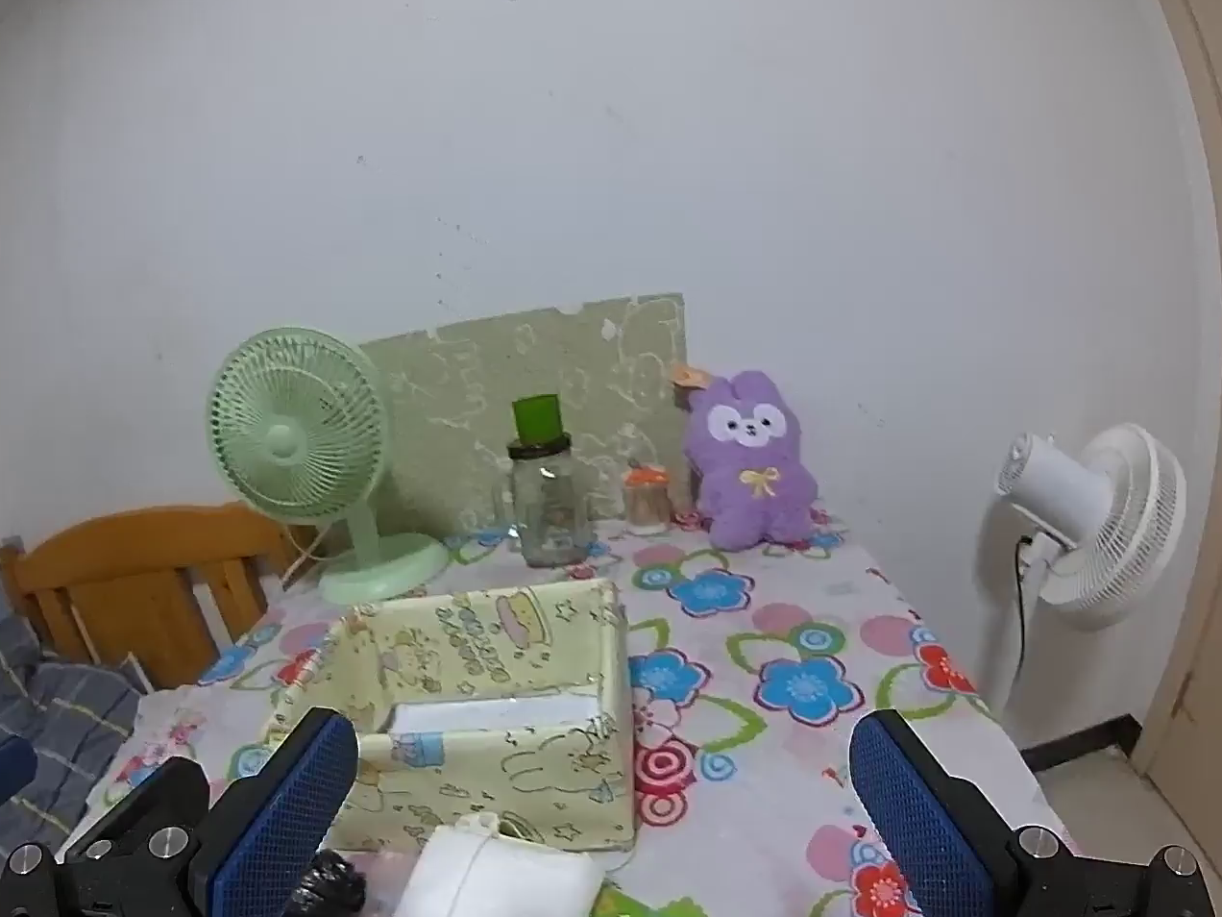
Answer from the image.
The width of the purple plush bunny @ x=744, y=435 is 0.12 meters.
